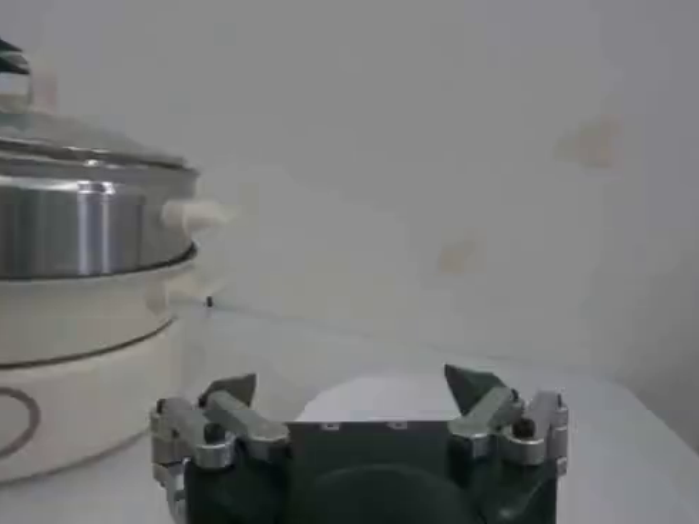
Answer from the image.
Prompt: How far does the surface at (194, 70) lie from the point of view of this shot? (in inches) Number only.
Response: 26.6

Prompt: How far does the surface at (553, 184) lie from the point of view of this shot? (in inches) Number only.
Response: 25.1

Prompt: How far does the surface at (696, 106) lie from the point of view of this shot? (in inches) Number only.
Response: 23.7

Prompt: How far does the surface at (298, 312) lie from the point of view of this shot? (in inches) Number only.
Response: 28.0

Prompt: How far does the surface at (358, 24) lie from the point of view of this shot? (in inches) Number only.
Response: 24.7

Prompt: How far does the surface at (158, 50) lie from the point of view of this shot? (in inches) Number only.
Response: 26.7

